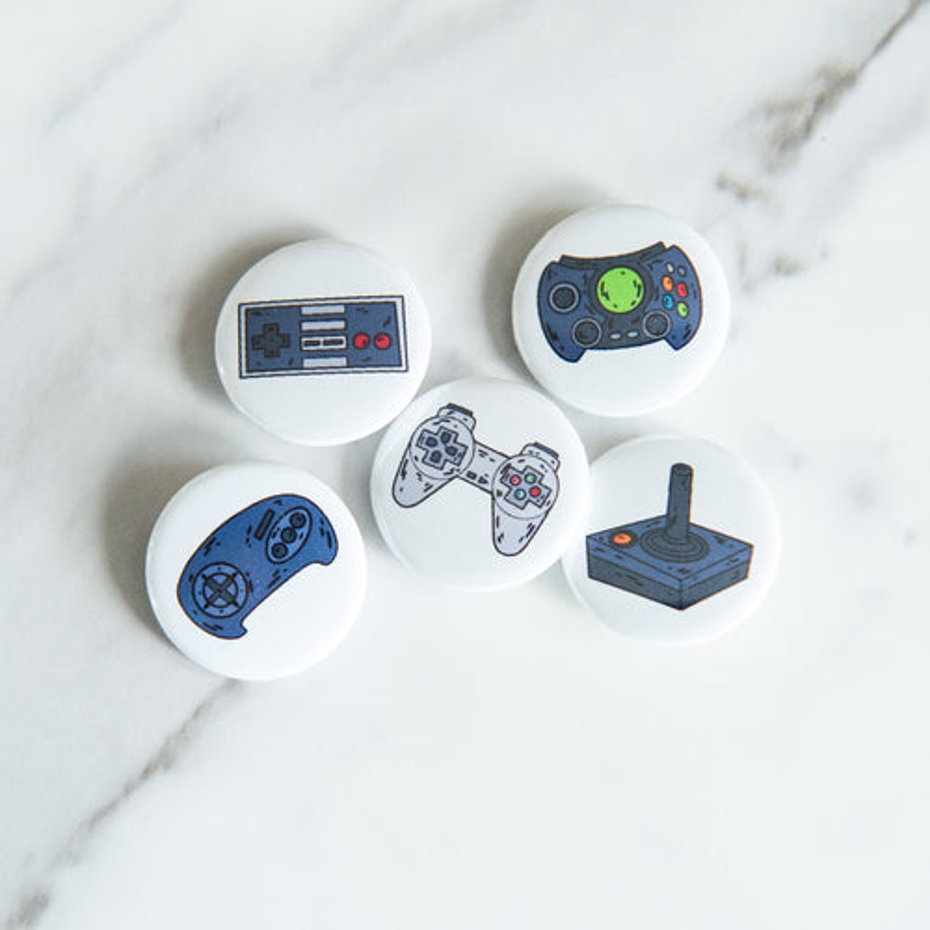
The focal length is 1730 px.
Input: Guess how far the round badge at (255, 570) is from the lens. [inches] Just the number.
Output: 7.7
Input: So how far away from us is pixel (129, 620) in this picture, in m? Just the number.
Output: 0.201
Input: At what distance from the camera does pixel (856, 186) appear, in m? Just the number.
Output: 0.211
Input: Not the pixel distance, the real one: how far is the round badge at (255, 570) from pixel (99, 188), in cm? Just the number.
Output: 5.0
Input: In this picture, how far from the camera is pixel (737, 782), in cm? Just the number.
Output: 20.7
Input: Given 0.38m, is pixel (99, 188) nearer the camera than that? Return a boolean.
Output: true
